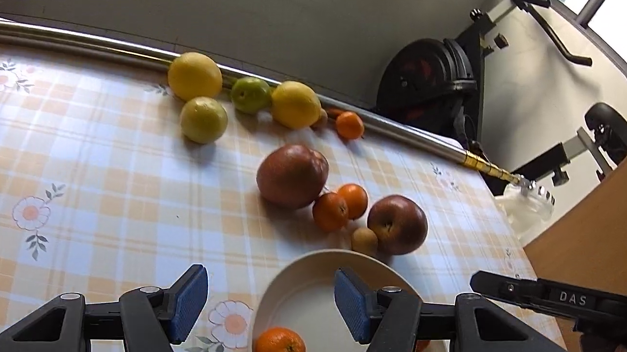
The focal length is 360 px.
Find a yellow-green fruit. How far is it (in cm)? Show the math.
Pixel: (193, 73)
Opposite edges: (167, 79), (220, 72)
Span in the image = sqrt((220 - 167)^2 + (79 - 72)^2) = 53 px
Actual span: about 5.9 cm
Distance from the camera = focal length * actual span / span in the image = 360 * 5.9 / 53 = 40.1 cm
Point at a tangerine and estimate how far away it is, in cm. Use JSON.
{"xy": [280, 348], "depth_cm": 22.7}
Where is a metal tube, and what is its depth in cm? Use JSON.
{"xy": [5, 32], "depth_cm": 32.2}
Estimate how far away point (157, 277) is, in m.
0.257
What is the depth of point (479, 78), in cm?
107.7
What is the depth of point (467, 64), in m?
1.119
